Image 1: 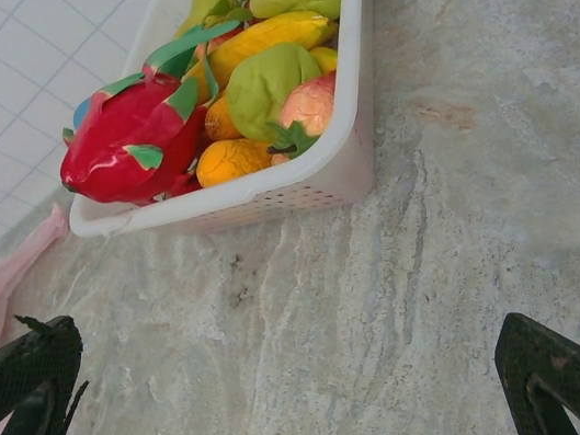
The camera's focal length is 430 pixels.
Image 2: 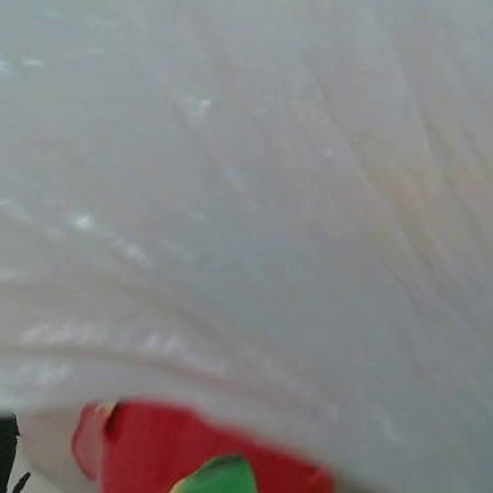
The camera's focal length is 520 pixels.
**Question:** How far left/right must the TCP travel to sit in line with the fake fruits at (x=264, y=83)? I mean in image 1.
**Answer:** Left: 1.5 cm

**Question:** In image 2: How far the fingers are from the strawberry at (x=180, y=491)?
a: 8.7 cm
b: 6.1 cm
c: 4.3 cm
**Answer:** a

